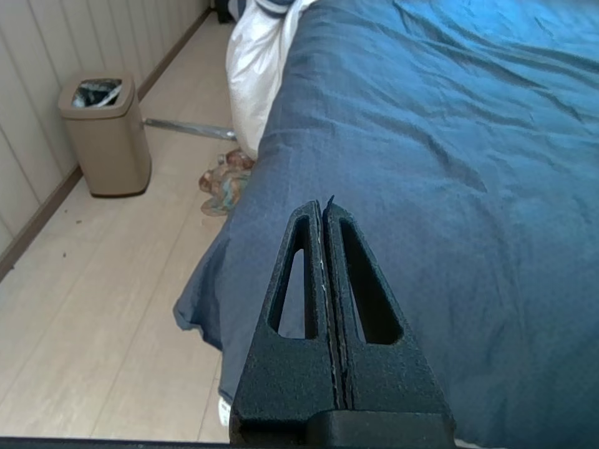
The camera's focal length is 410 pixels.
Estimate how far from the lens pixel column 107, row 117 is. 98.4 cm
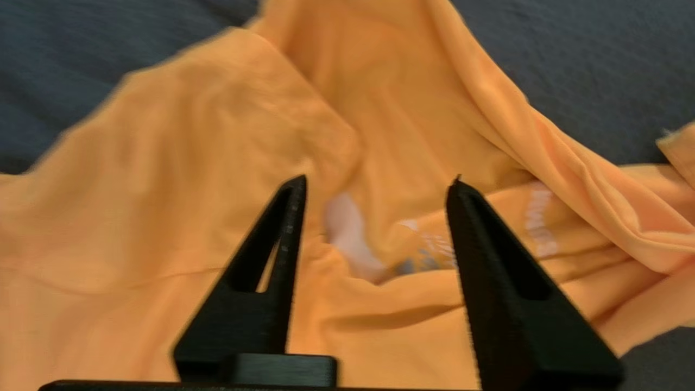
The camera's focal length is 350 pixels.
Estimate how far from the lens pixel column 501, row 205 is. 18.6 cm
